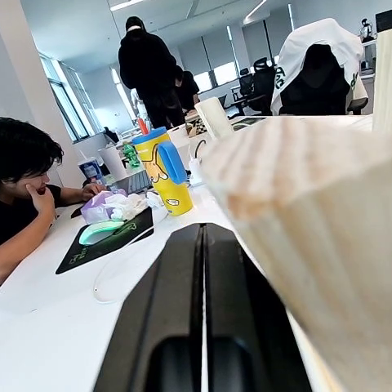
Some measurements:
Quick one: depth of the chair seen at x=317, y=65, in centimeters? Format: JSON
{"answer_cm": 155.7}
depth of point x=29, y=323
Report lengths in centimeters. Format: JSON
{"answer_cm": 42.3}
What's the depth of point x=302, y=228 in this frame, in centimeters? Format: JSON
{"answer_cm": 6.6}
Point x=376, y=176 or point x=7, y=375: which one is farther away from the camera? Format: JSON
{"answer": "point x=7, y=375"}
If you stretched a string from point x=365, y=248 straight to the chair seen at x=317, y=65, how long would it be, in centimeters? Format: JSON
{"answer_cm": 182.8}
Point x=7, y=122 is how far from the camera, in centimeters? Format: JSON
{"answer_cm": 82.1}
